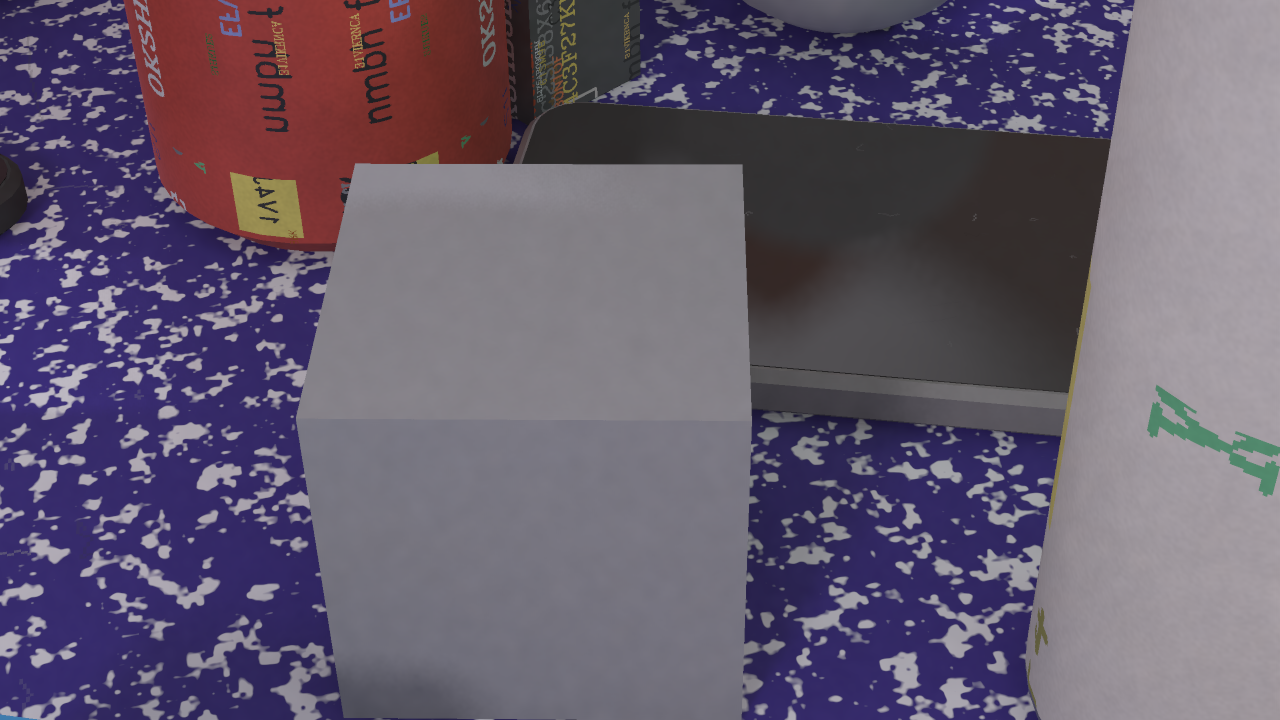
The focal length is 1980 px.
Need depth of the cube seen at x=534, y=442 from the camera.
=> About 21.9 cm
If I'm looking through this camera, how far away is point x=291, y=134?
=> About 30.5 cm
I wonder if point x=1060, y=138 is further away from the camera than point x=1100, y=279. (yes/no)
=> Yes
